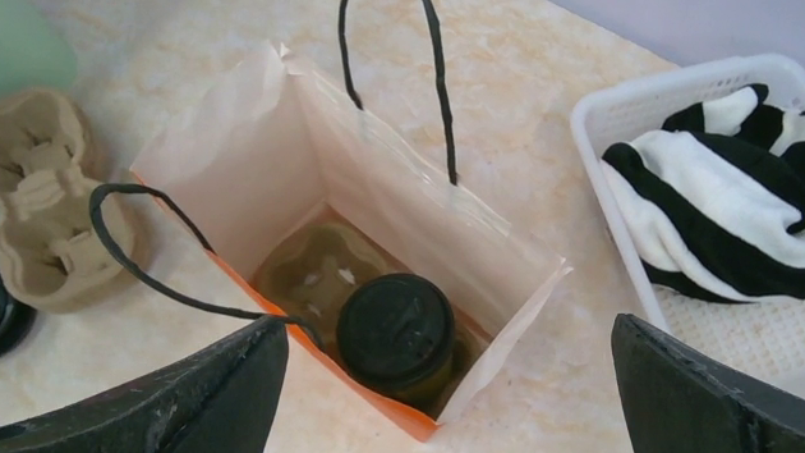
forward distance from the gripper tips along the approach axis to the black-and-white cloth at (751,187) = 258 mm.
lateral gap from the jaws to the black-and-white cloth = Right by 247 mm.
